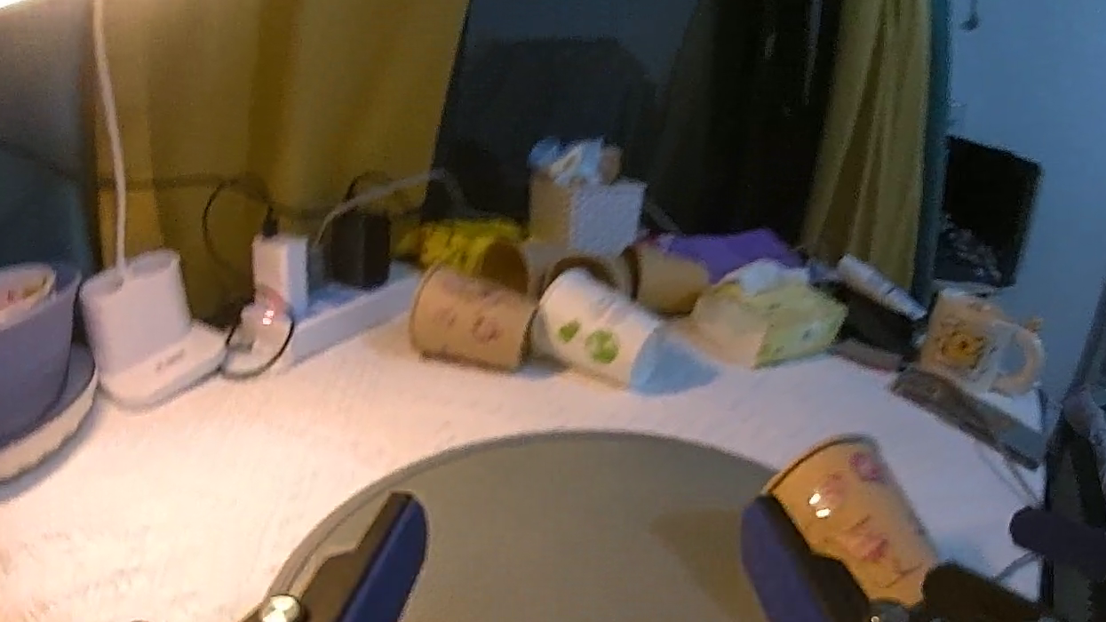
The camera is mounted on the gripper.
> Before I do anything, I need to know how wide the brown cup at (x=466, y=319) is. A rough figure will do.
about 6 cm
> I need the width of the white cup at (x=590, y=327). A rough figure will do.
about 6 cm
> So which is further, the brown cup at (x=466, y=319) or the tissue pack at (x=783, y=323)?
the tissue pack
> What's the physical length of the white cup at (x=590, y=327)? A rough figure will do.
about 9 cm
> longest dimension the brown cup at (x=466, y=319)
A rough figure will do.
about 9 cm
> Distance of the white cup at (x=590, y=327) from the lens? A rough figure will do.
about 38 cm
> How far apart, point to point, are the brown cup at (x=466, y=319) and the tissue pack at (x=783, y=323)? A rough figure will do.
about 26 cm
